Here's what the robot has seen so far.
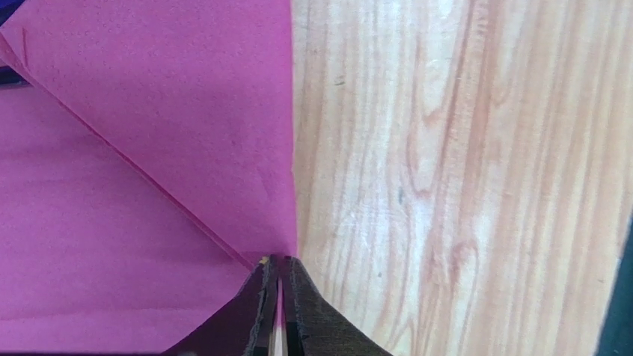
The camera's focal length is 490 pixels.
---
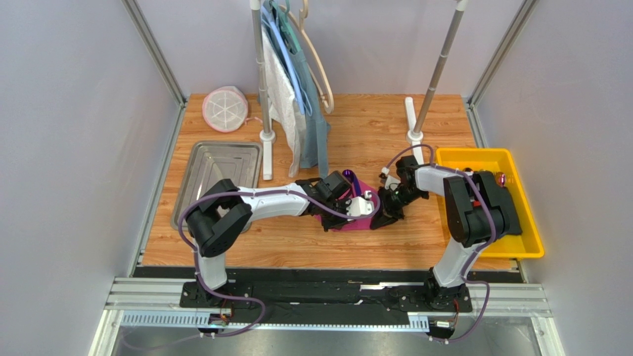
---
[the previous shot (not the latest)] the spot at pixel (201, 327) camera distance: 8.9 centimeters
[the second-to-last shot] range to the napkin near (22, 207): 14.4 centimeters
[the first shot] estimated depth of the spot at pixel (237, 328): 8.8 centimeters
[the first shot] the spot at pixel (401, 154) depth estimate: 15.8 centimeters
